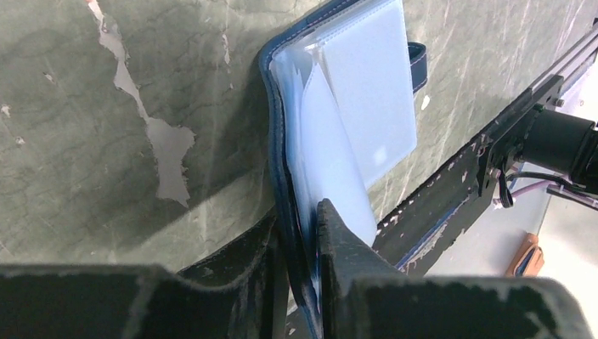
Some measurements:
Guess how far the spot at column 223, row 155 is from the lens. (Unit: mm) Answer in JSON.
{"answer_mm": 153}

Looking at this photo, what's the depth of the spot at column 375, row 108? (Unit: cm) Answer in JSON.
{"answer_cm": 18.5}

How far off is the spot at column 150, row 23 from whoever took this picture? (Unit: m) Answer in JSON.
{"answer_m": 0.116}

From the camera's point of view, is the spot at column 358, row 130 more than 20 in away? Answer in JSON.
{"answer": false}

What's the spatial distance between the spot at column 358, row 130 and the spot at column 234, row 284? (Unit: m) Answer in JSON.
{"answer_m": 0.132}

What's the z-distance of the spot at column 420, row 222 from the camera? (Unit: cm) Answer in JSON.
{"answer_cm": 31.6}

